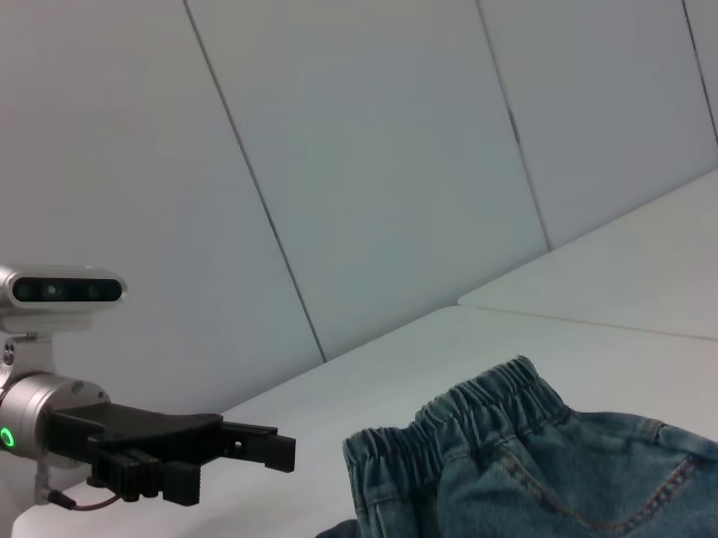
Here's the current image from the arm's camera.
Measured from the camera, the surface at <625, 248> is 35.2 inches away.
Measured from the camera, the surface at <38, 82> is 29.0 inches away.
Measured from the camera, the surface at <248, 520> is 20.9 inches away.
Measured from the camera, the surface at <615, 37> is 40.6 inches away.
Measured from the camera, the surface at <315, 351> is 34.9 inches away.
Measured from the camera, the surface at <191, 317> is 32.3 inches away.
